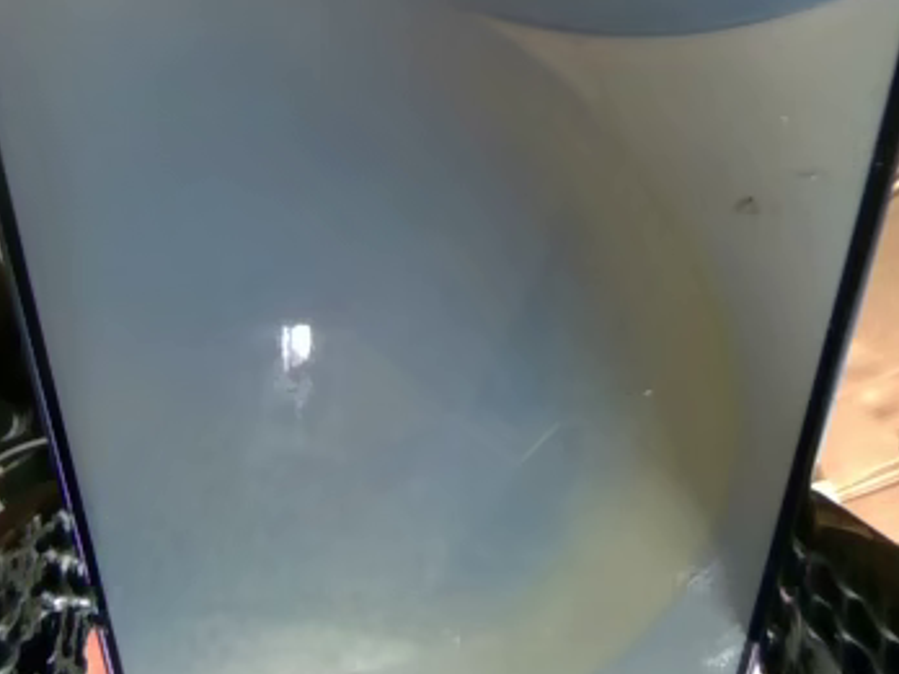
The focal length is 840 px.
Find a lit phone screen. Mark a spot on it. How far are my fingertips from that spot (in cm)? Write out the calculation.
Where the fingertips would meet: at (432, 523), depth ≈ 9.5 cm
Lit phone screen: at (440, 225), depth ≈ 7.1 cm
Ahead = object depth - fingertip depth = 7.1 - 9.5 = -2.4 cm
Right of the fingertips ≈ 0.1 cm
Down from the fingertips ≈ -3.4 cm
Distance = √(ahead² + right² + down²) = √((-2.4)² + 0.1² + (-3.4)²) = 4.2 cm
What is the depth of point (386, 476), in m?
0.083
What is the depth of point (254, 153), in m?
0.069
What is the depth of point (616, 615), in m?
0.090
